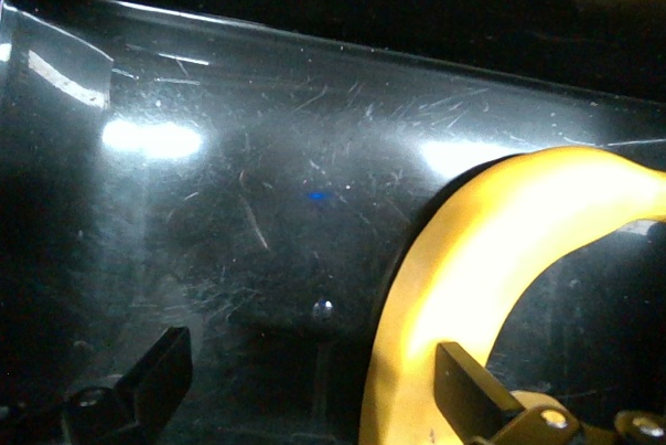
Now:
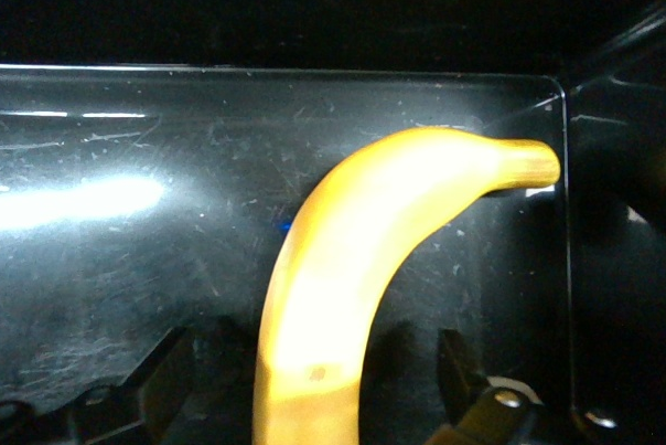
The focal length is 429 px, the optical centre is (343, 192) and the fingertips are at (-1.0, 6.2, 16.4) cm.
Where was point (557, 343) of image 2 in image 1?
[658, 374]
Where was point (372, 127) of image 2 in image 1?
[521, 133]
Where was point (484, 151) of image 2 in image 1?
[644, 181]
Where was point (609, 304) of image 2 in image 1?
out of view
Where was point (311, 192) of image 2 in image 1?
[461, 186]
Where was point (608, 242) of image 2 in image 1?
out of view
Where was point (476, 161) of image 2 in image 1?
[636, 189]
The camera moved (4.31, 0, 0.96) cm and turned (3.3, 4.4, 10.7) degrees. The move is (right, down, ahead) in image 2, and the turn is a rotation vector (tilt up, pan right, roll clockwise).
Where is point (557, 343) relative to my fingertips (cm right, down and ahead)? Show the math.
In image 1: (658, 374)
Lens distortion: small
With the camera's turn undone = (658, 374) rotated by (-3.3, -4.4, -10.7) degrees = (645, 336)
Shift in x = 645 − 557 = 88 px
Pixels from centre = 645 − 343 = 302 px
Depth = (focal length × move right − pixels from centre × move ahead) ÷ shift = (429 × 4.31 − 302 × 0.96) ÷ 88 = (1848.99 − 289.92) ÷ 88 = 1559.07 ÷ 88 = 17.7 cm
Right of the camera = (x − centre x) × depth ÷ focal length = (557 − 343) × 17.7 ÷ 429 = 8.8 cm
Down from the camera = (y − centre y) × depth ÷ focal length = (343 − 192) × 17.7 ÷ 429 = 6.2 cm
Offset = (right, down, depth) − fingertips = (8.8, 6.2, 17.7) − (-1.0, 6.2, 16.4) = (9.8, 0.0, 1.3) cm
Would the fingertips close on that exact spot? no
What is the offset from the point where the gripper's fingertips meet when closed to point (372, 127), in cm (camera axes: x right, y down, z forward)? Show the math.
In image 1: (521, 133)
Lens distortion: small
With the camera's turn undone = (521, 133) rotated by (-3.3, -4.4, -10.7) degrees = (471, 131)
Shift in x = 471 − 372 = 99 px
Pixels from centre = 471 − 343 = 128 px
Depth = (focal length × move right − pixels from centre × move ahead) ÷ shift = (429 × 4.31 − 128 × 0.96) ÷ 99 = (1848.99 − 122.88) ÷ 99 = 1726.11 ÷ 99 = 17.4 cm
Right of the camera = (x − centre x) × depth ÷ focal length = (372 − 343) × 17.4 ÷ 429 = 1.2 cm
Down from the camera = (y − centre y) × depth ÷ focal length = (127 − 192) × 17.4 ÷ 429 = -2.6 cm
Offset = (right, down, depth) − fingertips = (1.2, -2.6, 17.4) − (-1.0, 6.2, 16.4) = (2.2, -8.8, 1.0) cm
Would the fingertips close on that exact spot? no
